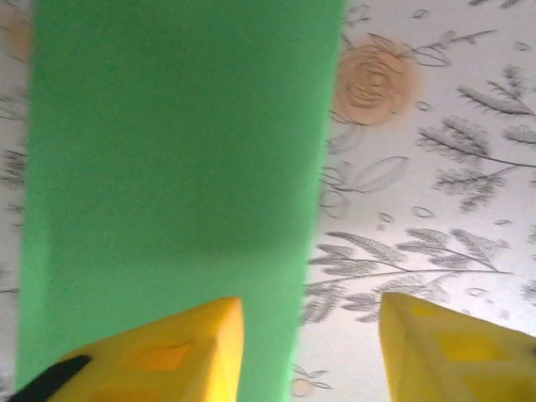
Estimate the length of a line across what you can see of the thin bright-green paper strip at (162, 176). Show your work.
Physical span ≈ 10.2 cm
Opposite edges: (26, 168), (317, 186)
Span in the image = √((317 - 26)² + (186 - 168)²) = 292 px
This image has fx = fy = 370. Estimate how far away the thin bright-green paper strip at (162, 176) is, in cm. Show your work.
Depth = focal length · physical span / span in the image = 370 · 10.2 / 292 = 12.9 cm
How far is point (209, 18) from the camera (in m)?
0.120
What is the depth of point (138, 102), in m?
0.124
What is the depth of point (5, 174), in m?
0.128
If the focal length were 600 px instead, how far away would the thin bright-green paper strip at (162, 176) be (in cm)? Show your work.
Depth = focal length · physical span / span in the image = 600 · 10.2 / 292 = 21.0 cm
